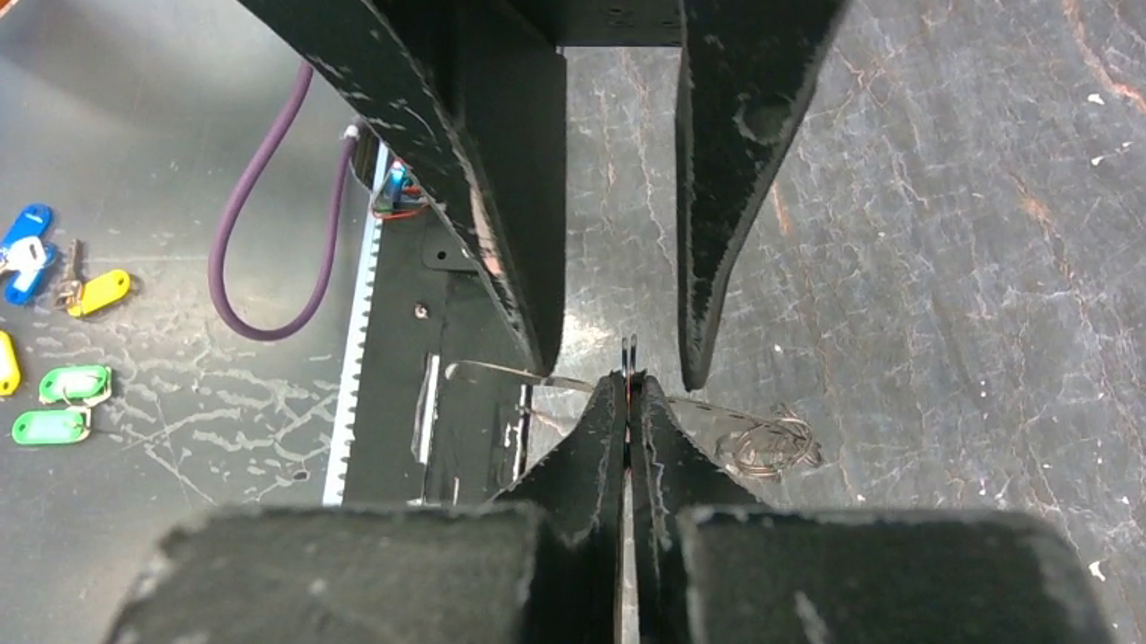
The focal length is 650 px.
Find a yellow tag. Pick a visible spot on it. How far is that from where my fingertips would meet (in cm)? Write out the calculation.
Where the fingertips would meet: at (630, 389), depth ≈ 15.0 cm
Yellow tag: at (104, 291), depth ≈ 45.8 cm
Forward = object depth − fingertip depth = 45.8 − 15.0 = 30.8 cm
Right of the fingertips ≈ -37.6 cm
Down from the fingertips ≈ -3.4 cm
Total distance = √(forward² + right² + down²) = √(30.8² + (-37.6)² + (-3.4)²) = 48.7 cm
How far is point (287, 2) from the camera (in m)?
0.084
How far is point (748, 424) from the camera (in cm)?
41.7
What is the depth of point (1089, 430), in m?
0.404
